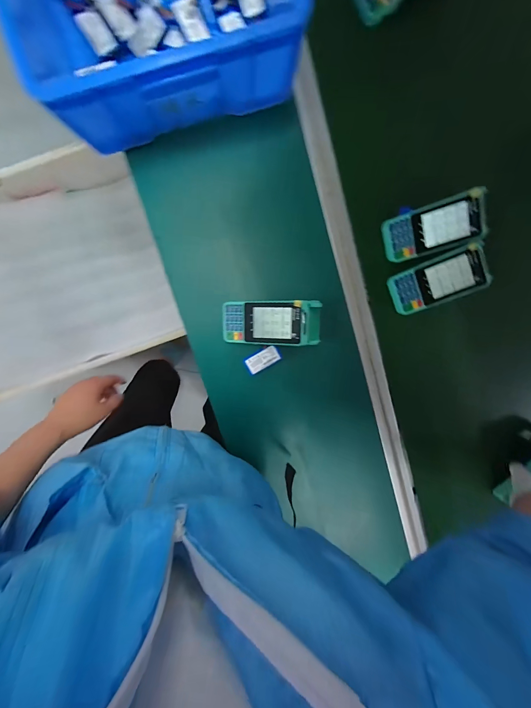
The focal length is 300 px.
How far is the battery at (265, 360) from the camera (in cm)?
53.6
